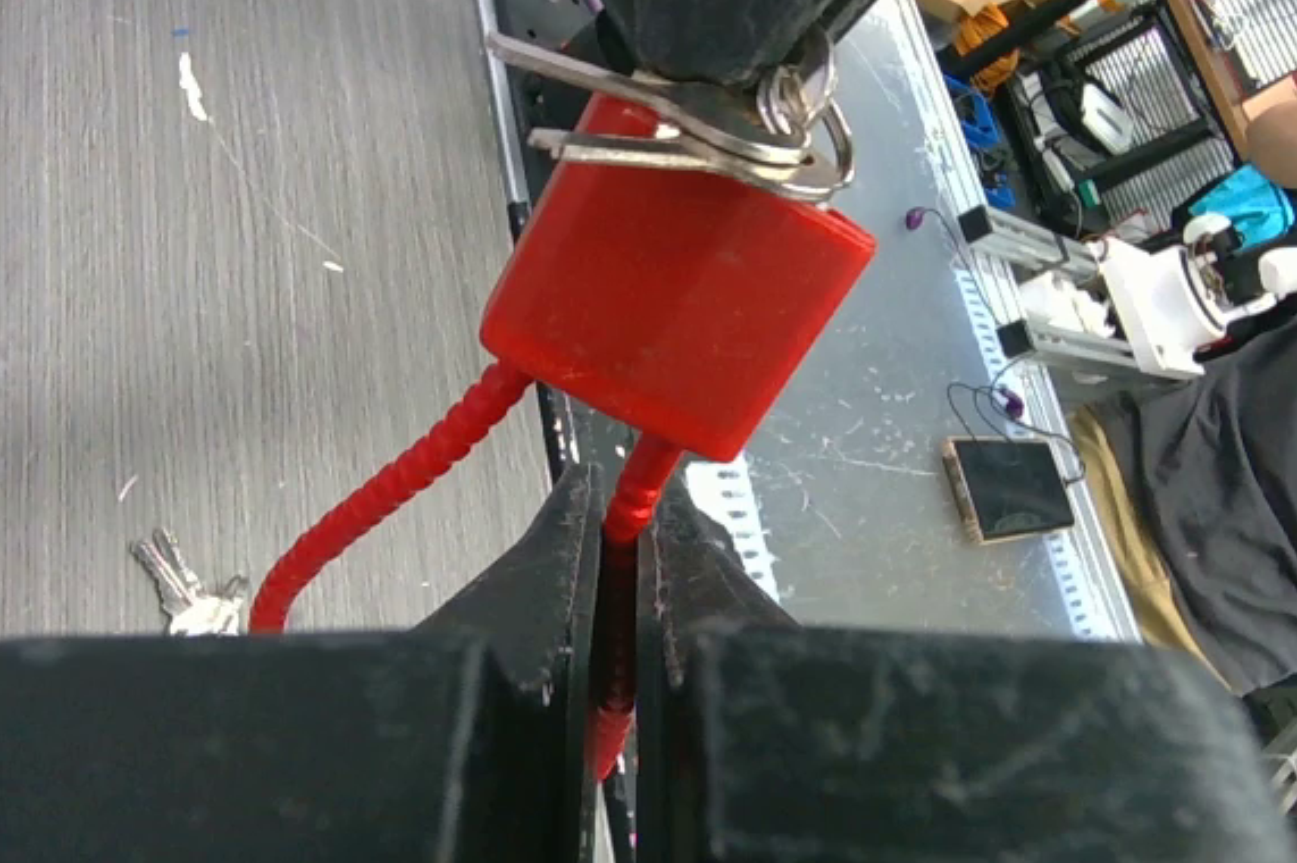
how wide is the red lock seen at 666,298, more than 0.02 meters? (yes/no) yes
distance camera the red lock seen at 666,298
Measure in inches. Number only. 3.6
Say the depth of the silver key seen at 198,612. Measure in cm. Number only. 29.3
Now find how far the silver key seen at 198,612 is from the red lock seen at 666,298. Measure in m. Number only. 0.263
